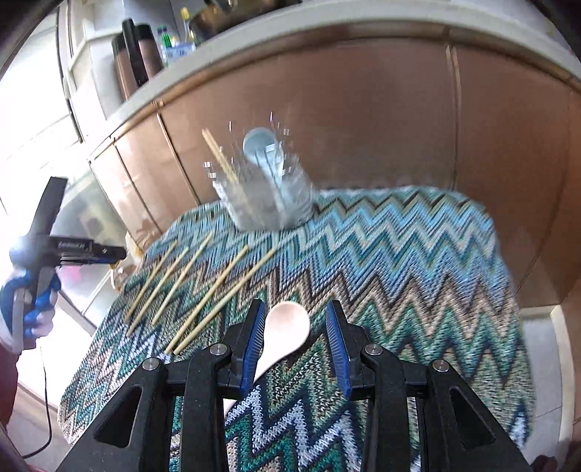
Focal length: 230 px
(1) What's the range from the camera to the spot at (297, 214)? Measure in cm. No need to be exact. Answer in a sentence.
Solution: It's about 34 cm away.
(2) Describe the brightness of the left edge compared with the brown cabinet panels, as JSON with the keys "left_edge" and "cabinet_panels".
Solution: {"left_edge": "very bright, partly washed out", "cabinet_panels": "darker"}
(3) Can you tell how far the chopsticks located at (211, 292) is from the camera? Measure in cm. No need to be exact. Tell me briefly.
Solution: Maybe 28 cm.
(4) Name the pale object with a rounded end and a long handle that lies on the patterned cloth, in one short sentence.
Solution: It is a white spoon.
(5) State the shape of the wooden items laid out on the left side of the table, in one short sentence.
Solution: They are long, thin and straight, like sticks.
